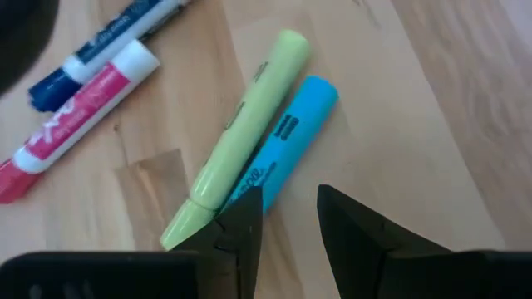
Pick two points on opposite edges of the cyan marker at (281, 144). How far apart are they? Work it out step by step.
Real size ≈ 1.8 cm
Edges: (269, 136), (301, 157)
Size in pixels = √((301 - 269)² + (157 - 136)²) = 38 px
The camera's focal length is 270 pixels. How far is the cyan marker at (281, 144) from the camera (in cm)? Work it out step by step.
Distance from the camera = focal length × real size / size in pixels = 270 × 1.8 / 38 = 12.8 cm
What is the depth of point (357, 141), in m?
0.131
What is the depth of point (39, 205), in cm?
15.3
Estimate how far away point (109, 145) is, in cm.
15.3
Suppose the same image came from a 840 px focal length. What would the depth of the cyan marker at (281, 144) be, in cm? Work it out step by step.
Distance from the camera = focal length × real size / size in pixels = 840 × 1.8 / 38 = 39.8 cm
